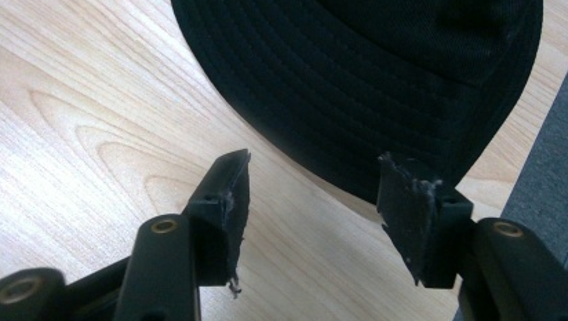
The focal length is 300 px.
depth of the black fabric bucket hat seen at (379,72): 16.6 centimeters
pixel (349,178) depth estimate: 15.7 centimeters
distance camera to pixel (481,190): 17.5 centimeters
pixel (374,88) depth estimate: 16.4 centimeters
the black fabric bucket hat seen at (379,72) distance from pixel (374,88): 1.1 centimeters
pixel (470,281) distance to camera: 7.1 centimeters
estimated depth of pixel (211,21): 16.8 centimeters
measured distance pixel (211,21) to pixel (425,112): 12.9 centimeters
